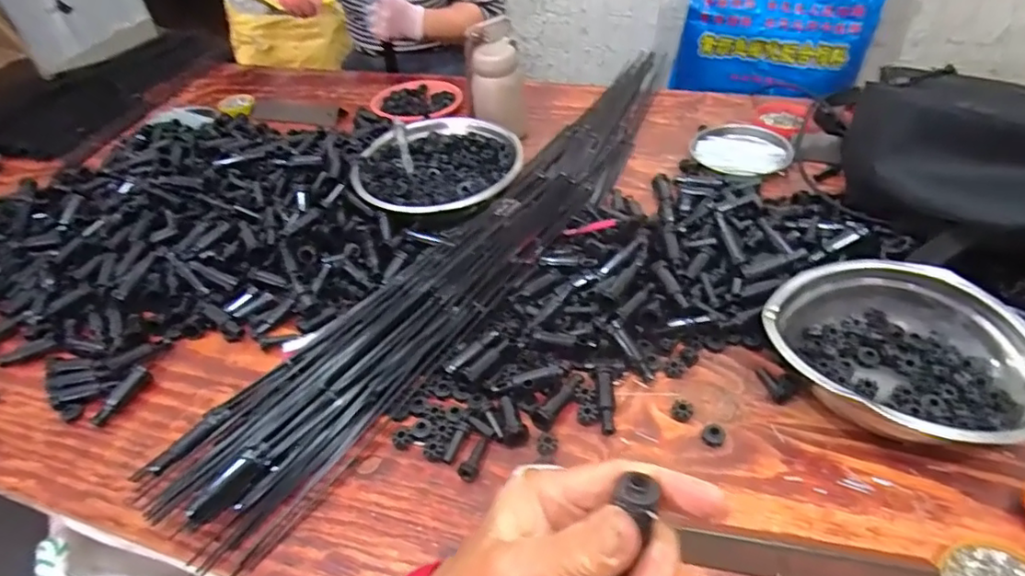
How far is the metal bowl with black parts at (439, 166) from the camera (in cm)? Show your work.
Opposite edges: (349, 175), (524, 156)
True span ≈ 23.9 cm
Span in pixels = √((524 - 349)² + (175 - 156)²) = 176 px
Focal length ≈ 580 px
Distance from the camera = focal length · true span / span in pixels = 580 · 23.9 / 176 = 78.8 cm
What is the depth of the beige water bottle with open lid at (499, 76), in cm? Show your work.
Opposite edges: (506, 16), (517, 135)
True span ≈ 18.8 cm
Span in pixels = √((517 - 506)² + (135 - 16)²) = 120 px
Distance from the camera = focal length · true span / span in pixels = 580 · 18.8 / 120 = 90.9 cm
